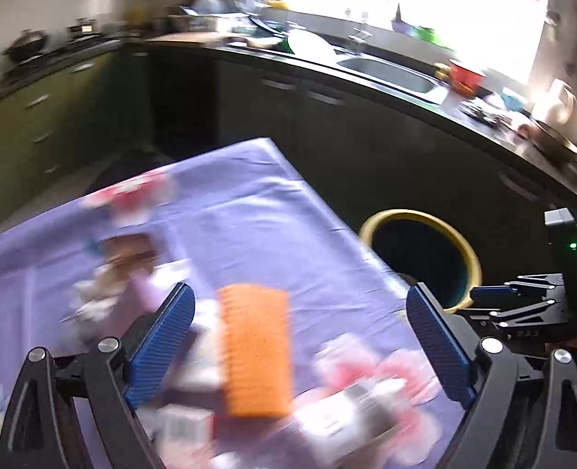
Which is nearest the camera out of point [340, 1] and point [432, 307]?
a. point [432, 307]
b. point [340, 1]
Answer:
a. point [432, 307]
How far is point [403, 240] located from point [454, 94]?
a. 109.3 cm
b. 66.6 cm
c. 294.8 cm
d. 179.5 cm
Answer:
b. 66.6 cm
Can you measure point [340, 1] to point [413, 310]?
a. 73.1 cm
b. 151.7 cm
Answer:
b. 151.7 cm
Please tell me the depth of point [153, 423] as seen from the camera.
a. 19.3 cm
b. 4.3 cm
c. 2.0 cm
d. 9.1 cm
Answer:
a. 19.3 cm
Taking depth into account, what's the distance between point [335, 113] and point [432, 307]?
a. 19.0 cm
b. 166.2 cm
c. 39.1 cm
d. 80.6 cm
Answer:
d. 80.6 cm
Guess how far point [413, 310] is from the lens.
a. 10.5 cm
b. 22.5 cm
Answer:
a. 10.5 cm
